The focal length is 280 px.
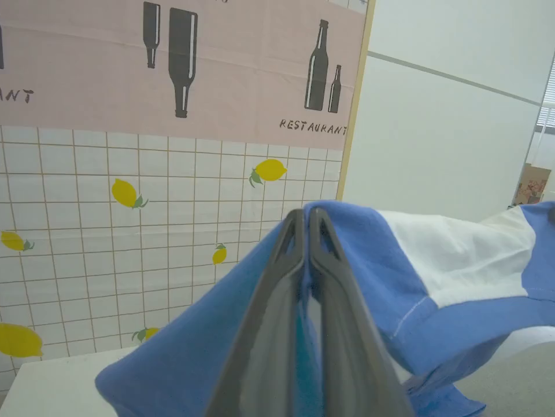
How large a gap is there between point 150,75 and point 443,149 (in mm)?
979

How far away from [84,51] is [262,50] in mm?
297

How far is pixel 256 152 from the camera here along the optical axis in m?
0.599

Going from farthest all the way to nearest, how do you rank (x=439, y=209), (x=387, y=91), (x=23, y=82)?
1. (x=439, y=209)
2. (x=387, y=91)
3. (x=23, y=82)

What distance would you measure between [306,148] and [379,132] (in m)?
0.369

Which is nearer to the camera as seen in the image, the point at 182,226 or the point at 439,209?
the point at 182,226

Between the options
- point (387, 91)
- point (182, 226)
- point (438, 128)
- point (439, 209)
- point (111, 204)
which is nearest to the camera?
point (111, 204)

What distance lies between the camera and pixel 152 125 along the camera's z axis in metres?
0.516

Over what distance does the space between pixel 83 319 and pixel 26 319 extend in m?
0.094

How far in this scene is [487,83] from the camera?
995 mm

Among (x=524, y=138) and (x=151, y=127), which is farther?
(x=524, y=138)

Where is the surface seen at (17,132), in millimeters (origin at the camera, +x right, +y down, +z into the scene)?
(-411, -120, 452)

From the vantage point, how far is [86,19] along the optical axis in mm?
433

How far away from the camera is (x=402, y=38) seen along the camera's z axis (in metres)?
0.802

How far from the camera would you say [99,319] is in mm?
604

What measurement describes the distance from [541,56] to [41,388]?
192.5 cm

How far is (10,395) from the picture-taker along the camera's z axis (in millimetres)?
524

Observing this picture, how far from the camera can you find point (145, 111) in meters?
0.505

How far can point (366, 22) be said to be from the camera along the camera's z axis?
1.940ft

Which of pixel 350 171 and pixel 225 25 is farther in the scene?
pixel 350 171

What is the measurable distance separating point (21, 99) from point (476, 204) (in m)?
1.482

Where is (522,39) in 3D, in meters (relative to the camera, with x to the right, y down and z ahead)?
(0.965, -0.667, 0.997)

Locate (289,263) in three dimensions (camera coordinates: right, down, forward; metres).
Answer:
(0.003, 0.015, 0.079)
